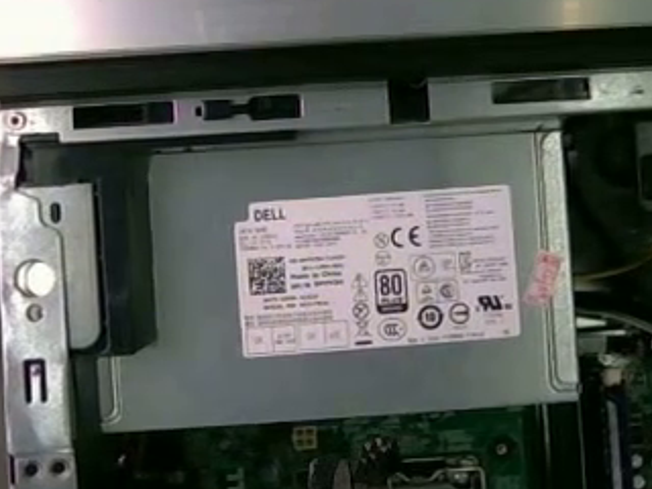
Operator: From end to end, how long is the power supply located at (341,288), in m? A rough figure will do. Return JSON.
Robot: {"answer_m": 0.11}
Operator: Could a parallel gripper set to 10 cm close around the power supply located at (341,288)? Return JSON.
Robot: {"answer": true}
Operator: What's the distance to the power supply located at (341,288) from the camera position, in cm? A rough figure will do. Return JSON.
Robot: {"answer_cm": 22}
